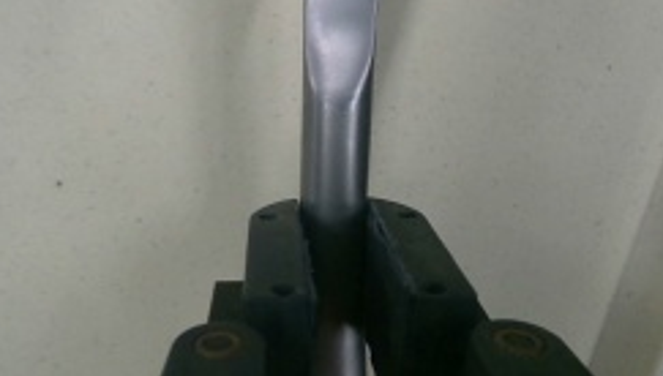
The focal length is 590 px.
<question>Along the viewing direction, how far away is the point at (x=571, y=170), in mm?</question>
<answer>about 148 millimetres</answer>
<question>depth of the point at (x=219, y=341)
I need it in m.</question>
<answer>about 0.070 metres</answer>
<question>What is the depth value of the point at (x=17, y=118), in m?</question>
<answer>about 0.123 metres</answer>
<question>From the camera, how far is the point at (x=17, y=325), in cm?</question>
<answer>about 12.4 centimetres</answer>
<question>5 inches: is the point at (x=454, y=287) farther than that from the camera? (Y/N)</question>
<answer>N</answer>
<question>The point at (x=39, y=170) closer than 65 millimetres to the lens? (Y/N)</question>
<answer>N</answer>
